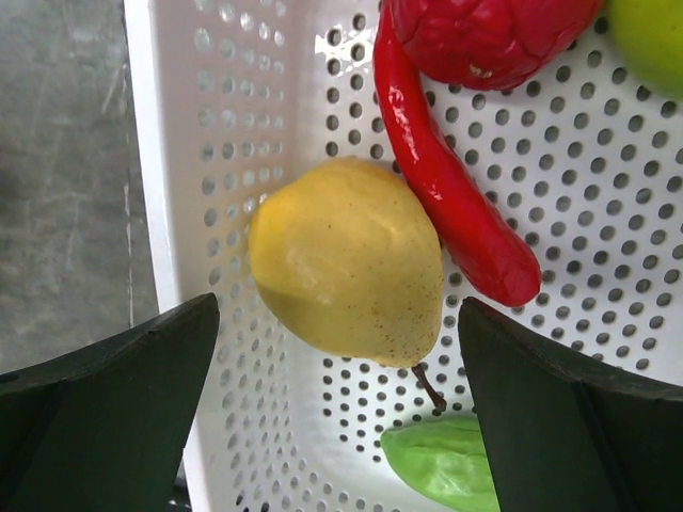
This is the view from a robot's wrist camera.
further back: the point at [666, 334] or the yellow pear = the point at [666, 334]
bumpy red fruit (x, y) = [480, 32]
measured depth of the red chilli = 0.167 meters
